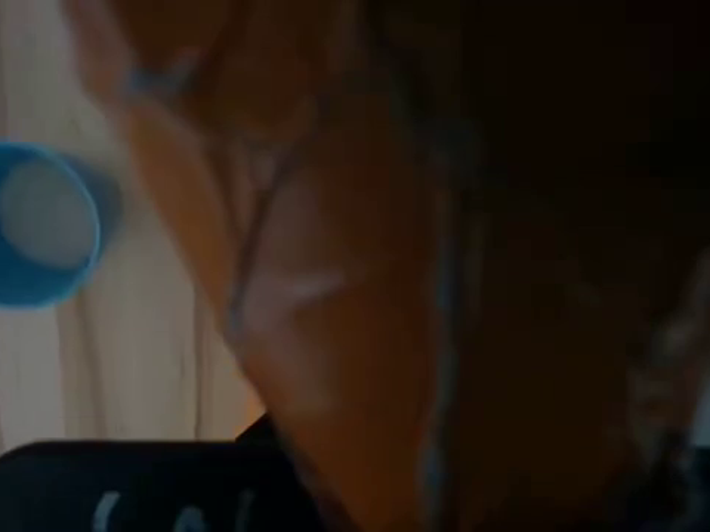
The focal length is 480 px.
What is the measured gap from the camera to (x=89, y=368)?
32.8cm

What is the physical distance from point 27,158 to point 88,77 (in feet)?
0.24

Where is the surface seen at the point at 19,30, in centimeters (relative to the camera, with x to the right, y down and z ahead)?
(-20.4, -14.4, 27.6)

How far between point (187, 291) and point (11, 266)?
114 millimetres

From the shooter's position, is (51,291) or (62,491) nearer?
(62,491)

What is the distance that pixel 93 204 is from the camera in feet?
0.72

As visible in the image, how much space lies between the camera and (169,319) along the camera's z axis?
336mm

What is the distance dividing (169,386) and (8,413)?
11.2 cm

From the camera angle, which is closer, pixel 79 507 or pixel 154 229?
pixel 79 507

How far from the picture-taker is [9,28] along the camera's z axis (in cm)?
27.5

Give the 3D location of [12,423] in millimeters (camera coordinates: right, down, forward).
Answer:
(-245, 113, 321)

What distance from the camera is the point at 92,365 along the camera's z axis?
1.076ft

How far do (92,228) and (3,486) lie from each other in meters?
0.28

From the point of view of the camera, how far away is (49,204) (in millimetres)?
274

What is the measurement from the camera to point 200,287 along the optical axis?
1.105 ft

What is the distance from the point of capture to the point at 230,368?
13.99 inches

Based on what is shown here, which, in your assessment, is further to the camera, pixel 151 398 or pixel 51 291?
pixel 151 398
